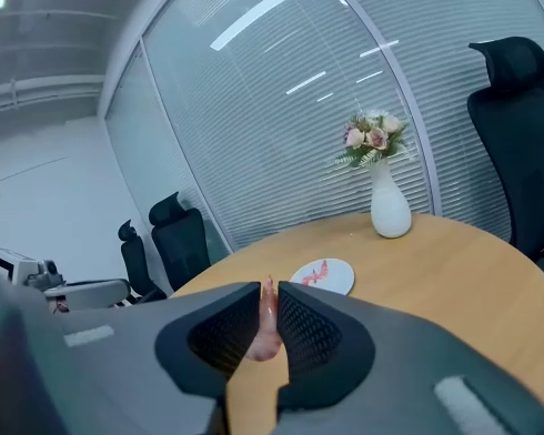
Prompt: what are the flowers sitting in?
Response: a white vase

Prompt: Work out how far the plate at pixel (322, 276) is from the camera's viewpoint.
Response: 37.2 centimetres

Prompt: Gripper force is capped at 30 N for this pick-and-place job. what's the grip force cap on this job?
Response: 30 N

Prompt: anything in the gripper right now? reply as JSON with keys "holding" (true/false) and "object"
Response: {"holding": true, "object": "pinkish shrimp-like item"}

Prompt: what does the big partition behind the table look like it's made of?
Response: It looks like glass panels with blinds behind them.

